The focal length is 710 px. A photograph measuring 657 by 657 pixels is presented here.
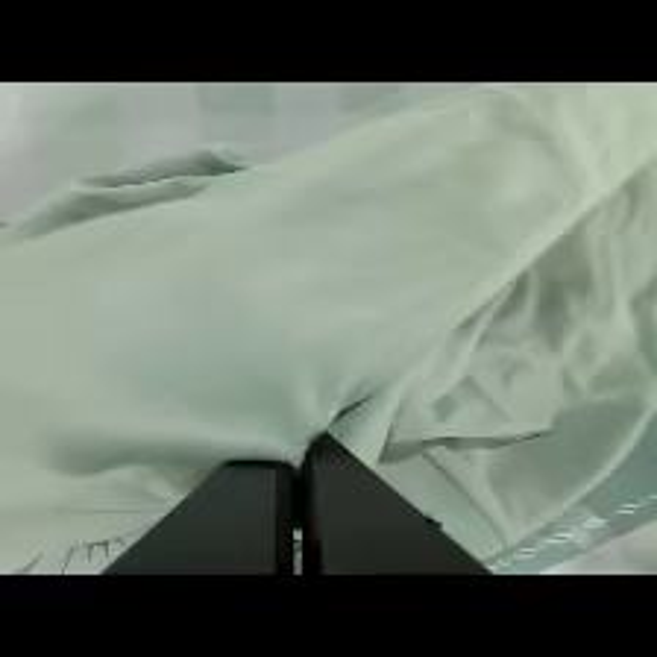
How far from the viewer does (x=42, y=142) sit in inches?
12.03

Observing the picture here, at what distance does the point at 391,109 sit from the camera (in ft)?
1.282

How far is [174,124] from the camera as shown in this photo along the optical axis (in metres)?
0.333

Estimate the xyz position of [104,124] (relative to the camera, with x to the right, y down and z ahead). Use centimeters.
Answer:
(-9.1, -9.7, 31.8)

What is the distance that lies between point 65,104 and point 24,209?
50 millimetres

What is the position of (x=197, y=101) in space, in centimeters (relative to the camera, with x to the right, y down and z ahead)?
(-5.2, -11.5, 33.8)

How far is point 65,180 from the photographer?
1.023 feet

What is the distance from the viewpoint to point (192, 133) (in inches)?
13.28

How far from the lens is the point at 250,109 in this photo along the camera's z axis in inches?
13.82

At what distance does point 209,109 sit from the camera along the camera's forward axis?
13.42 inches

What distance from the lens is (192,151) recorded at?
1.108 feet

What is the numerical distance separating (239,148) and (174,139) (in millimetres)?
33

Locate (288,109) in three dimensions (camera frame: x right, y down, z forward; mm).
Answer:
(-9, -118, 361)

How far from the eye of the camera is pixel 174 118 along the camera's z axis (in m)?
0.333
